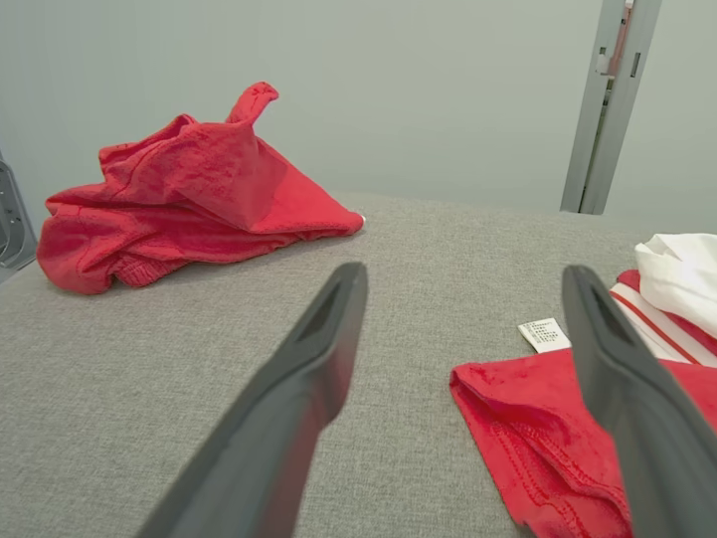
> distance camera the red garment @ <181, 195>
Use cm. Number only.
33.5
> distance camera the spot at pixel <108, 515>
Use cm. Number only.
22.6
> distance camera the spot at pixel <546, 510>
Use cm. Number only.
18.1
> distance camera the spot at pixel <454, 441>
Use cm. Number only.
23.8
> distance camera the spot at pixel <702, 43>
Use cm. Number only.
59.8
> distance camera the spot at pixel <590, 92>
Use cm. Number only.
66.8
